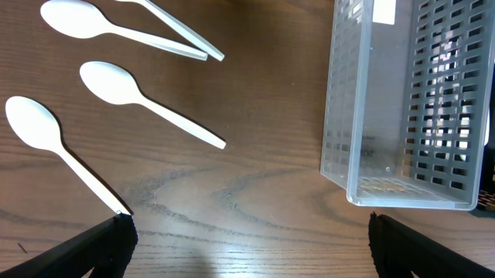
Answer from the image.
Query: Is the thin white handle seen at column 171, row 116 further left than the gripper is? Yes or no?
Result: Yes.
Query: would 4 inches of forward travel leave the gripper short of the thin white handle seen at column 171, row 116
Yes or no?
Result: Yes.
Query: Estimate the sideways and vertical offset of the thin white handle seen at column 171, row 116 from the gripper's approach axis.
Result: Left by 3.3 inches / down by 1.0 inches.
